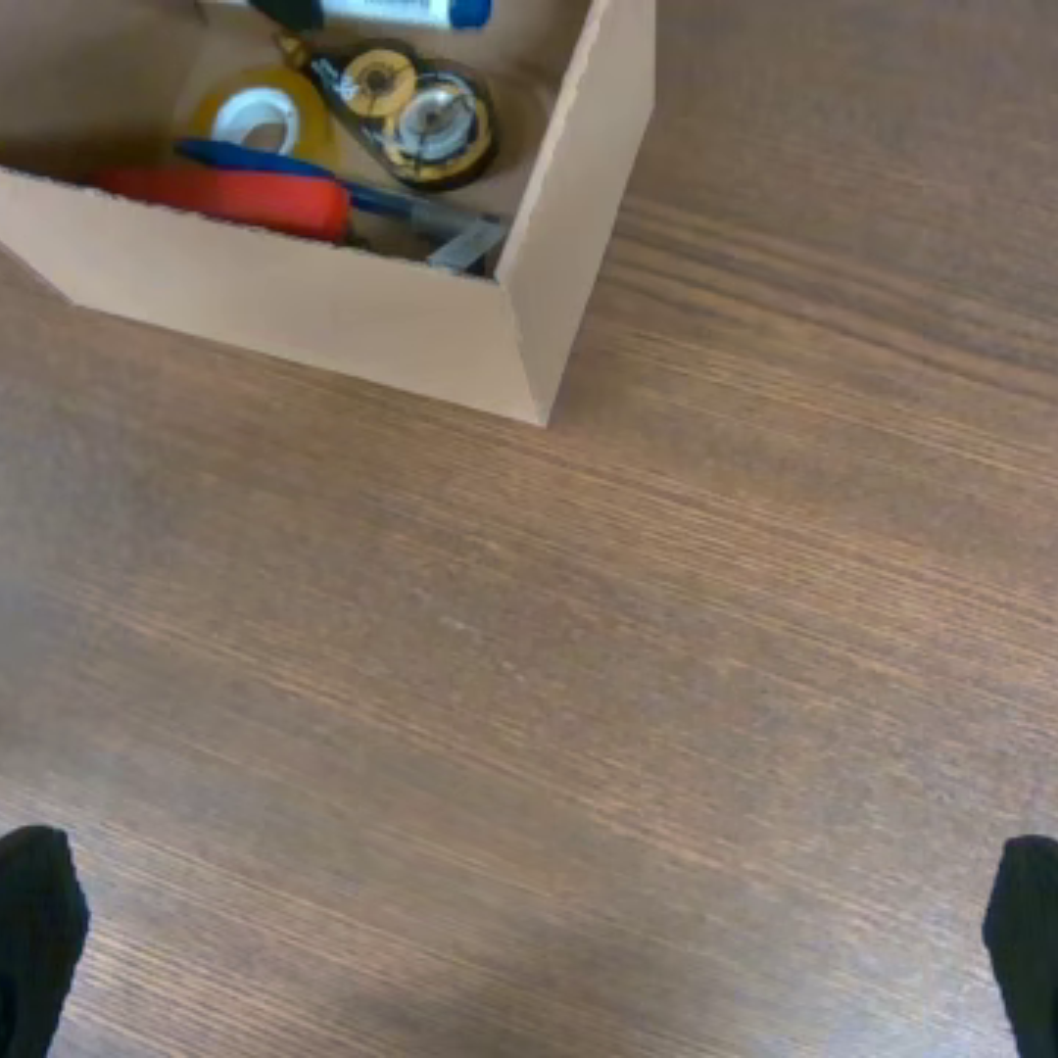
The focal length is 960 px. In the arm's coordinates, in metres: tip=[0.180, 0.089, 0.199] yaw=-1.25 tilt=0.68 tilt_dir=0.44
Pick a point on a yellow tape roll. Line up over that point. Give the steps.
Yellow tape roll: pixel (263, 98)
Where the gripper would land: (607, 804)
Gap right in the image ≈ -0.127 m
Gap up in the image ≈ 0.255 m
Image right, in the arm's axes = (cos(yaw), sin(yaw)) = (cos(-1.25), sin(-1.25)) = (0.315, -0.949)
Image up, in the arm's axes = (-sin(yaw), cos(yaw)) = (0.949, 0.315)
Move = gap right × image right + gap up × image up = -0.127 × (0.315, -0.949) + 0.255 × (0.949, 0.315) = (0.202, 0.201) m
Goal = tip + move = (0.180, 0.089) + (0.202, 0.201) = (0.382, 0.290) m
Length of the move = √(0.202² + 0.201²) = 0.285 m
Lined up already (within 0.02 m)? 0.285 ≥ 0.02, so no
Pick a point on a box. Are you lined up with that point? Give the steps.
Box: pixel (48, 92)
Where the gripper would land: (607, 804)
Gap right in the image ≈ -0.185 m
Gap up in the image ≈ 0.230 m
Image right, in the arm's axes = (cos(yaw), sin(yaw)) = (cos(-1.25), sin(-1.25)) = (0.315, -0.949)
Image up, in the arm's axes = (-sin(yaw), cos(yaw)) = (0.949, 0.315)
Move = gap right × image right + gap up × image up = -0.185 × (0.315, -0.949) + 0.230 × (0.949, 0.315) = (0.160, 0.248) m
Goal = tip + move = (0.180, 0.089) + (0.160, 0.248) = (0.340, 0.337) m
Length of the move = √(0.160² + 0.248²) = 0.295 m
Lined up (within 0.02 m)? 0.295 ≥ 0.02, so no
